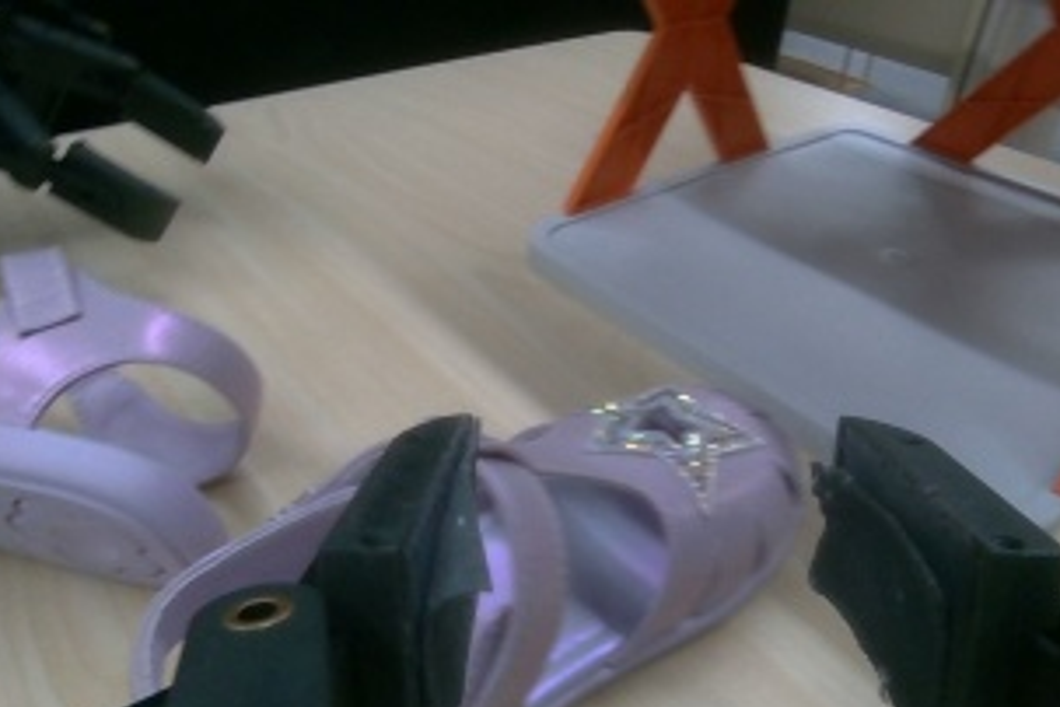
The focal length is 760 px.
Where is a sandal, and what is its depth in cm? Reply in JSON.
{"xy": [82, 498], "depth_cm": 16.7}
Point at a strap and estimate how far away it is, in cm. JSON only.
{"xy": [71, 327], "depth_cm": 18.1}
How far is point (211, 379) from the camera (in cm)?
19.5
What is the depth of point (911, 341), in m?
0.292
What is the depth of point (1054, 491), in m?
0.226
